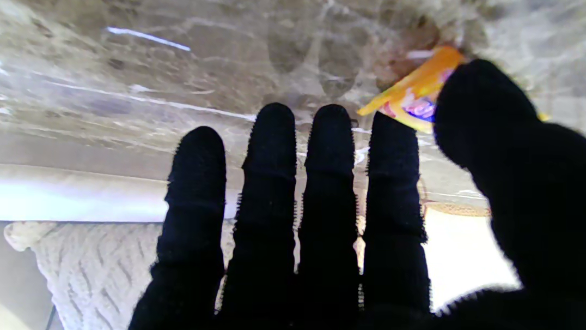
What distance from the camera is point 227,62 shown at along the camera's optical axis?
0.370ft

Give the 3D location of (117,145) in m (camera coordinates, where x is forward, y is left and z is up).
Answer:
(0.283, 0.163, 0.018)

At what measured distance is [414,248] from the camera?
3.90 inches

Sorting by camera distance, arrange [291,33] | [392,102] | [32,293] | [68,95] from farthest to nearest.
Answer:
[32,293], [68,95], [392,102], [291,33]

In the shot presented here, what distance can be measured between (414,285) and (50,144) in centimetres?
34.0

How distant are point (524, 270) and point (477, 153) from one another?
0.90 inches

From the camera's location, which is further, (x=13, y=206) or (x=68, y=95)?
(x=13, y=206)

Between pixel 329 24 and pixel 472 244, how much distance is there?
1.170ft

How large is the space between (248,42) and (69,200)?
288 mm

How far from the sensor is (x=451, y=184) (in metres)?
0.26

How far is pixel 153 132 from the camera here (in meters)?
0.22

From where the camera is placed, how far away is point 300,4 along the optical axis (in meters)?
0.08

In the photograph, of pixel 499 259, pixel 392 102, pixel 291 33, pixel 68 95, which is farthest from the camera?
pixel 499 259

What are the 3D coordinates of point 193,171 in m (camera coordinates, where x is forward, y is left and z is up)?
(0.101, 0.033, -0.002)

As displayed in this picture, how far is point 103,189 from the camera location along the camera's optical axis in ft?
0.96

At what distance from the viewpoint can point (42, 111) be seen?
21.1 centimetres

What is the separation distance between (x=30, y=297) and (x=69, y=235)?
0.06 m

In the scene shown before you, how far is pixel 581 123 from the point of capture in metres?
0.11

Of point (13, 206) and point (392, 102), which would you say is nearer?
point (392, 102)

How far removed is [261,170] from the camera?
0.348ft

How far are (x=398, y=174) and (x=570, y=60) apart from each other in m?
0.06

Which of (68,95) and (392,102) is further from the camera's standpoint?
(68,95)

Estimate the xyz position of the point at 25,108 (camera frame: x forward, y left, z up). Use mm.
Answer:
(211, 184, 39)
